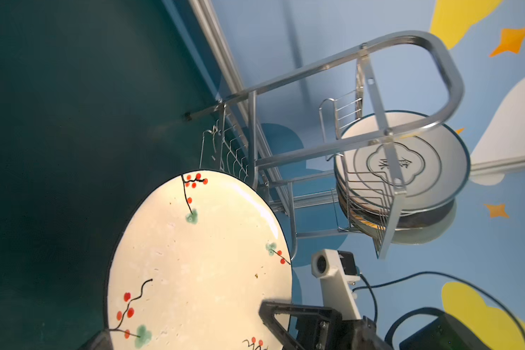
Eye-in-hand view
* **forward end effector travel left to the plate near (200, 258):** 0.104m
* **the plate near (200, 258) horizontal side vs hand:** Left
